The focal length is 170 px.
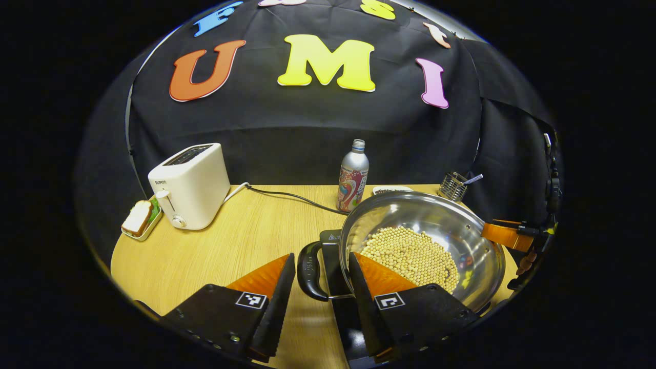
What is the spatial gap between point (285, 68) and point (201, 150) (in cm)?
38.8

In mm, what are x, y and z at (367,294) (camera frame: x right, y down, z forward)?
(25, 75, 78)

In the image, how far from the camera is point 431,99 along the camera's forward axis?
18.81 inches

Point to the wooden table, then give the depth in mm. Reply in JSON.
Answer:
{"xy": [230, 246], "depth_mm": 249}

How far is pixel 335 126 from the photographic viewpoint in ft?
1.698

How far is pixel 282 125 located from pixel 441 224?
0.522 meters

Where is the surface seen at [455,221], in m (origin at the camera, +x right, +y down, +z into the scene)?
(0.232, 0.068, 0.223)

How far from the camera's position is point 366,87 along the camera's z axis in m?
0.466

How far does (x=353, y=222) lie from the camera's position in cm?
18.8

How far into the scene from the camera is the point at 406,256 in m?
0.202

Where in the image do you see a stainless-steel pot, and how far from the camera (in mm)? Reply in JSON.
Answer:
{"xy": [425, 241], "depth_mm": 229}

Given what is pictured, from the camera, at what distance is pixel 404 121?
0.532 meters

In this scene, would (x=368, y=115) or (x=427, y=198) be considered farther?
(x=368, y=115)

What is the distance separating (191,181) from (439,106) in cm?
86.6

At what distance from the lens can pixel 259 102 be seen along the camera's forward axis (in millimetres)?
423

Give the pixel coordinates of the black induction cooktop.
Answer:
(330, 256)

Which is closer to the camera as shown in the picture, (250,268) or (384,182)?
(250,268)

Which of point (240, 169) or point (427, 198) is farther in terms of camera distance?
point (240, 169)

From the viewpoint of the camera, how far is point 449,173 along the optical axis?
1.423 feet

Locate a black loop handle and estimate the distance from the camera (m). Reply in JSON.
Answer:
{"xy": [309, 270], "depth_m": 0.124}

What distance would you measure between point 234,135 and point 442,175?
0.872 m
